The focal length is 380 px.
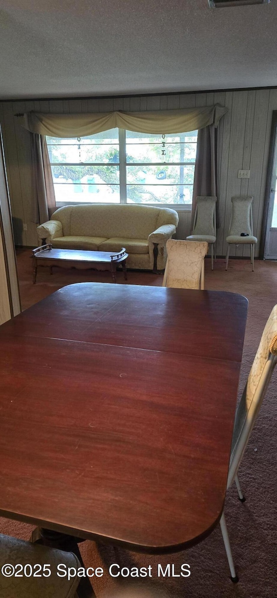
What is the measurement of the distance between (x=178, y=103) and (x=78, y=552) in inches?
215

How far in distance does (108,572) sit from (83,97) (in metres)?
5.73

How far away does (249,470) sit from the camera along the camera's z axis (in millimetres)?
1729

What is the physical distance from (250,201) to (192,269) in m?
3.22

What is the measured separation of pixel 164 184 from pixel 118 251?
1.52 m

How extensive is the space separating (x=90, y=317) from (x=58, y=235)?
155 inches

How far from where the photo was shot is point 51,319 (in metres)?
1.71

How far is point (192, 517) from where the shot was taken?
72 cm

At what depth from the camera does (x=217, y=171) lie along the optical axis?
533cm

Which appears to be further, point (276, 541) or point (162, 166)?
point (162, 166)

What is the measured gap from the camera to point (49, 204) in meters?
6.14

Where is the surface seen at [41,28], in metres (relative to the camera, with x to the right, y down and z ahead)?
(-0.69, -1.92, 2.70)

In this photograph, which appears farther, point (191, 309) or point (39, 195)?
point (39, 195)

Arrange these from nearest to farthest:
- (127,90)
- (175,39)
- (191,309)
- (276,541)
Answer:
(276,541), (191,309), (175,39), (127,90)

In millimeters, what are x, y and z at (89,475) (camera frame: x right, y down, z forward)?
(-106, 381, 822)

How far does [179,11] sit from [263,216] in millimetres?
3398

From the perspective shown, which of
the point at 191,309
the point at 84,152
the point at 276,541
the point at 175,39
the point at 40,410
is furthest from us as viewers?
the point at 84,152

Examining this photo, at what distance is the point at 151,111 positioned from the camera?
17.5ft

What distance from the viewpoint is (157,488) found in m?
0.78

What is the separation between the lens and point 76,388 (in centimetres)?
115

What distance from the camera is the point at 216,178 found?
5.32 meters

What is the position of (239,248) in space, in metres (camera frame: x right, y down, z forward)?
(1.48, -0.74, 5.60)

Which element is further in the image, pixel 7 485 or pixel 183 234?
pixel 183 234
